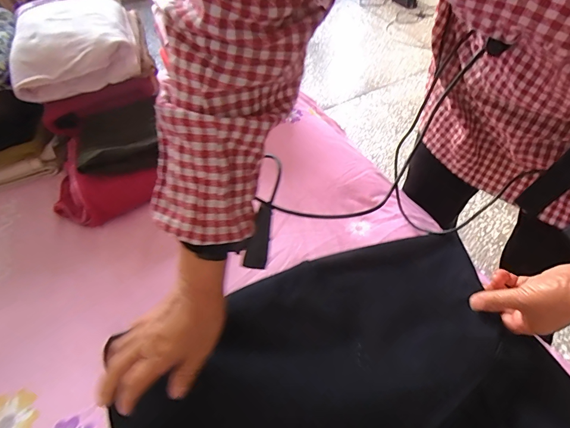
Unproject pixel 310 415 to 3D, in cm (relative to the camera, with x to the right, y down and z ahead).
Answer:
(3.0, 21.9, 38.1)

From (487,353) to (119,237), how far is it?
548 mm

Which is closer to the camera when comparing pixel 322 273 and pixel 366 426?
pixel 366 426

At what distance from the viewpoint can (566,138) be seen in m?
0.39

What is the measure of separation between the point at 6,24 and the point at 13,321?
1.624ft

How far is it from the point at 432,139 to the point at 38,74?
64.4cm

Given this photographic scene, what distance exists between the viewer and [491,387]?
1.206 ft

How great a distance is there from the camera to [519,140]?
0.43 meters

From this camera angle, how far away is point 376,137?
4.644 ft

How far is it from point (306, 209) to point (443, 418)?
33.3cm

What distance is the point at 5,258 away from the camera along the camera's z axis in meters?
0.55

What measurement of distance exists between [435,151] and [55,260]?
64.3 centimetres

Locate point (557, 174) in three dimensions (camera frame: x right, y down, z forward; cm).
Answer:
(30.1, -4.4, 35.1)

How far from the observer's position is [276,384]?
401 millimetres

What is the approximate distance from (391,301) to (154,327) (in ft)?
0.91

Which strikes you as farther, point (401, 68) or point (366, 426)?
point (401, 68)

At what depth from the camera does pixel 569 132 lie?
1.283 ft

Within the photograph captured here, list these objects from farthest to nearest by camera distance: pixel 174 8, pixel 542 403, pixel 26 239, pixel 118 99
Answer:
pixel 118 99 → pixel 26 239 → pixel 542 403 → pixel 174 8

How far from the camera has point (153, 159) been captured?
1.823 ft

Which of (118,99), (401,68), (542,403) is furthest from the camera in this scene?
(401,68)

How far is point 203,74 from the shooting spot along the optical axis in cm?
26.8

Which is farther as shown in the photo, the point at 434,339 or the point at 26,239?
the point at 26,239

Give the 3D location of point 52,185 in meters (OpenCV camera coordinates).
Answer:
(-0.414, -0.053, 0.643)
